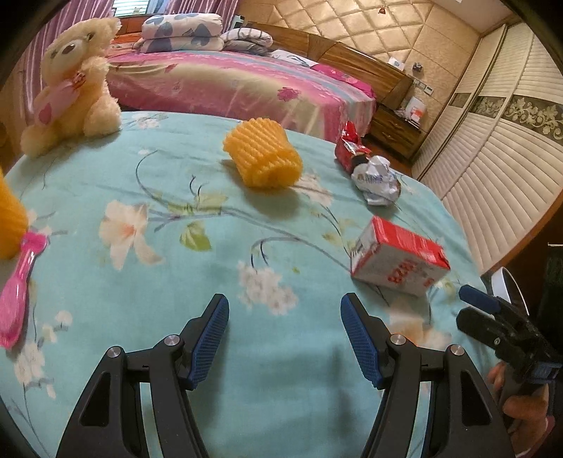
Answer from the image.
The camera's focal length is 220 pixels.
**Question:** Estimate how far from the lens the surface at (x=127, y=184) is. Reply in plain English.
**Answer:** Close to 170 mm.

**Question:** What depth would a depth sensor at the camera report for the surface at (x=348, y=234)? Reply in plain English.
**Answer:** The surface at (x=348, y=234) sits about 218 mm away.

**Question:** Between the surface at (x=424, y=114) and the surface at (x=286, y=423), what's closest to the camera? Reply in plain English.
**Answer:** The surface at (x=286, y=423) is in front.

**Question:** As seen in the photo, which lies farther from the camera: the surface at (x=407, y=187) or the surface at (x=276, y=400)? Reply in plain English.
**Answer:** The surface at (x=407, y=187) is deeper.

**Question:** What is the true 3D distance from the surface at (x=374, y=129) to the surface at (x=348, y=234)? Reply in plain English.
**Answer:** Best guess: 2125 mm.

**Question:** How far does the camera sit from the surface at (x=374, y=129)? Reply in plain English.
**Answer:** 1837 mm, roughly.

